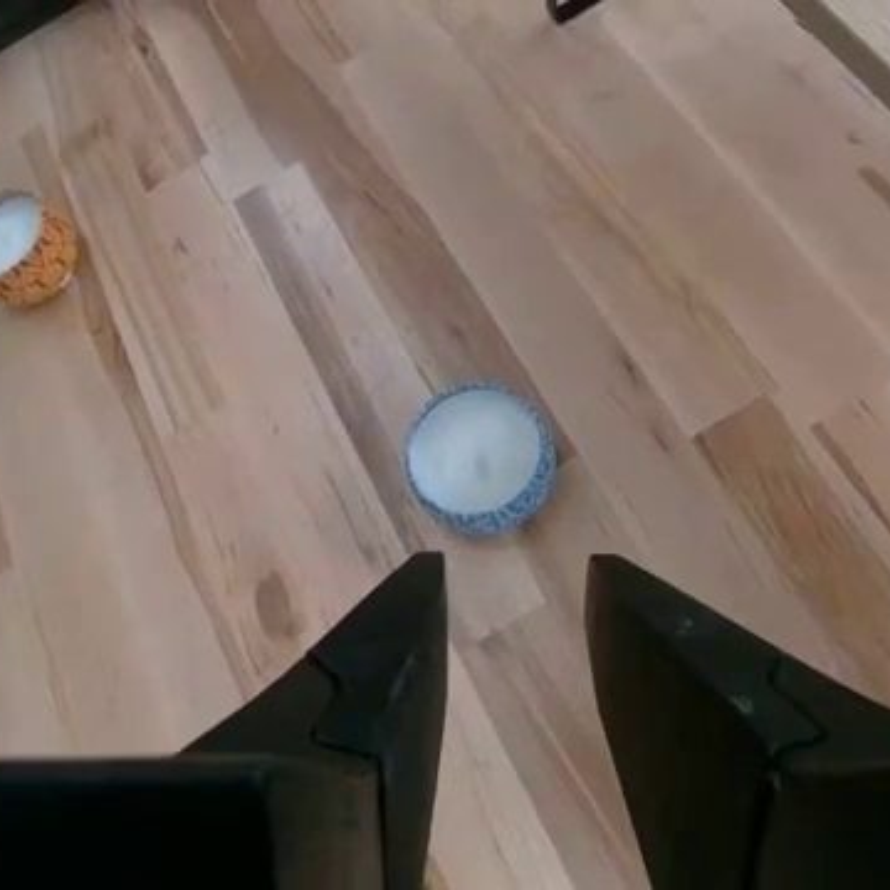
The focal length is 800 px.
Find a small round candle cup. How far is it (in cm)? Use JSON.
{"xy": [478, 443], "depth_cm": 33.8}
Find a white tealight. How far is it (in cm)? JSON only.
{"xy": [6, 226], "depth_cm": 43.6}
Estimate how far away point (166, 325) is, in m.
0.432
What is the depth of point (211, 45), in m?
0.495
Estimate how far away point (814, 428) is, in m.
0.337
